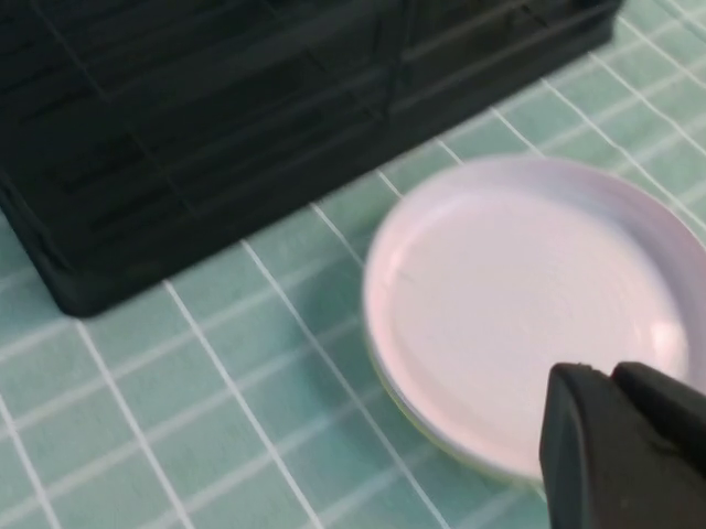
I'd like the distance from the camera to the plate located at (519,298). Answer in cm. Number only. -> 36.9
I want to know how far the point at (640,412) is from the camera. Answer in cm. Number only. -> 9.8
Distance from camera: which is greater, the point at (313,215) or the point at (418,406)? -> point at (313,215)
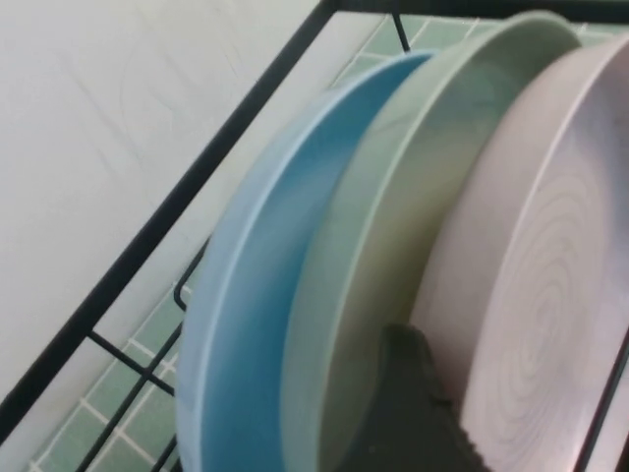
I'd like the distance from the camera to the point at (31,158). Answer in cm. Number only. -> 35.2
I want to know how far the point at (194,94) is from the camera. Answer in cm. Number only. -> 42.8
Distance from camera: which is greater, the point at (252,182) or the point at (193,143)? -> point at (193,143)
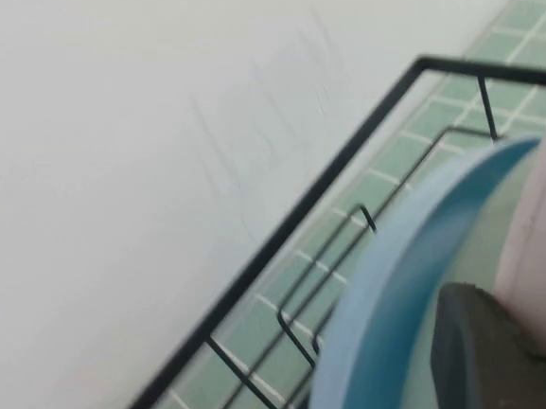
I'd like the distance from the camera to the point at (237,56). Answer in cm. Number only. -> 41.4
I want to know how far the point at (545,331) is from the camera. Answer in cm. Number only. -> 9.6
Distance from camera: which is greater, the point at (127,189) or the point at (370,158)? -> point at (370,158)
